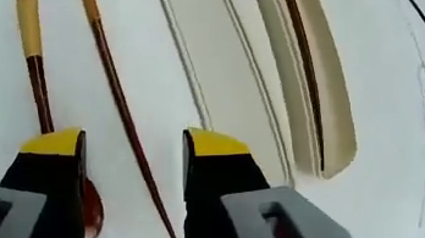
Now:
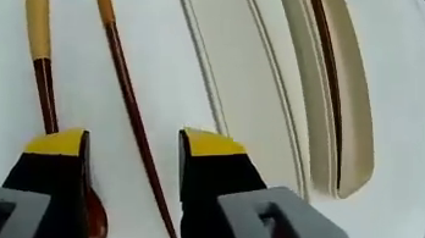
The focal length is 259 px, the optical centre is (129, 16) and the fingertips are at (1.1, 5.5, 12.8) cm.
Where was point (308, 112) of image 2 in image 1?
[287, 102]
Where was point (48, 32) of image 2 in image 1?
[38, 31]
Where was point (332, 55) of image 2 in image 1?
[308, 48]
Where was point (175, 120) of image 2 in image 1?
[161, 112]
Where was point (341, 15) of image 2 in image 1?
[314, 9]
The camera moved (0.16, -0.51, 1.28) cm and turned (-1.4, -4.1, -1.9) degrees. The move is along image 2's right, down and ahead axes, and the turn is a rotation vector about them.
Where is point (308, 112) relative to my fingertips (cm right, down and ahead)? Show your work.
Match in image 1: (287, 102)
Lens distortion: too large to triangulate
Depth ≈ 14.4 cm
Right of the camera ≈ 12.8 cm
Down from the camera ≈ 6.9 cm
From the fingertips = (right, down, depth) - fingertips = (12.8, 6.9, 14.4) - (1.1, 5.5, 12.8) = (11.7, 1.4, 1.6) cm
Between the fingers? no
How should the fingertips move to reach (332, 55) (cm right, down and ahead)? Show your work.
Match in image 1: (308, 48)
Lens distortion: too large to triangulate
Depth ≈ 15.6 cm
Right of the camera ≈ 15.9 cm
Down from the camera ≈ 3.1 cm
From the fingertips = (right, down, depth) - fingertips = (15.9, 3.1, 15.6) - (1.1, 5.5, 12.8) = (14.8, -2.4, 2.8) cm
Between the fingers? no
